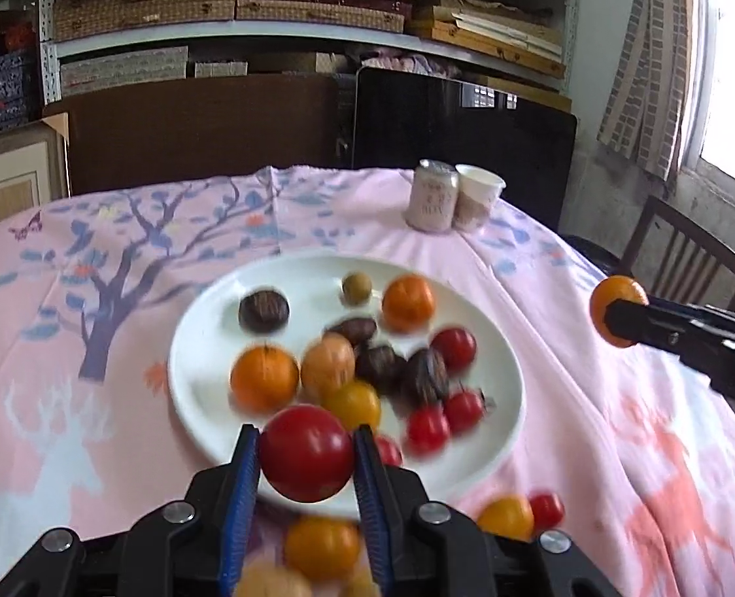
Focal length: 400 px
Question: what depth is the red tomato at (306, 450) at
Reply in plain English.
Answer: Looks like 4.1 in.

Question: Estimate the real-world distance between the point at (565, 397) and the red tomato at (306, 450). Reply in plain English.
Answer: Around 11.4 in, point to point.

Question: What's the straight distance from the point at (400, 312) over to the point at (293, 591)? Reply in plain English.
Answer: Roughly 9.0 in.

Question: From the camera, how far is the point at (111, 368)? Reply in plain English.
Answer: It's 10.4 in away.

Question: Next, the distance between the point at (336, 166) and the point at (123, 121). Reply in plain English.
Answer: Looks like 26.7 in.

